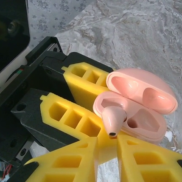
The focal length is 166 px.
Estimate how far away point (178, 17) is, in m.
0.470
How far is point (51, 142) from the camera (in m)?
0.099
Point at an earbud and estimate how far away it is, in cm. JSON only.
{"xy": [113, 120], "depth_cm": 8.7}
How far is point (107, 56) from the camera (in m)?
0.502
